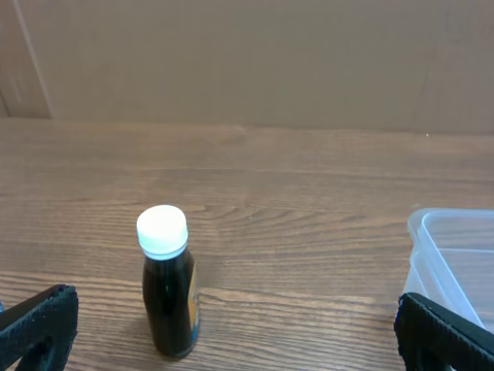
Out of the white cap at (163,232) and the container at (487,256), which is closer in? white cap
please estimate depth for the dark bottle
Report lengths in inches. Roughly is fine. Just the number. 8
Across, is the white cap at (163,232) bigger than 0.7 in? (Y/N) Y
